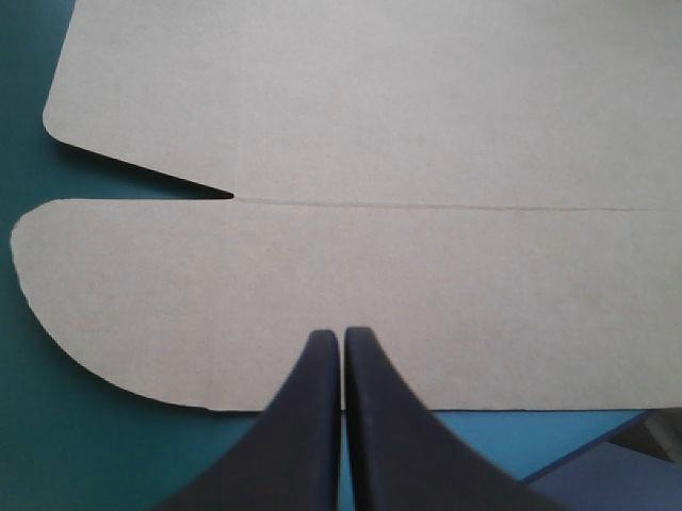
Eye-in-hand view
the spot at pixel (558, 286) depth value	252 millimetres
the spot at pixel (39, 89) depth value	284 millimetres
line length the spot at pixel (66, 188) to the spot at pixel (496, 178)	216 millimetres
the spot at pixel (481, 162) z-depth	281 millimetres
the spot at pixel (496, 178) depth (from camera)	277 millimetres
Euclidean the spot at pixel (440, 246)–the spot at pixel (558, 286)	58 millimetres
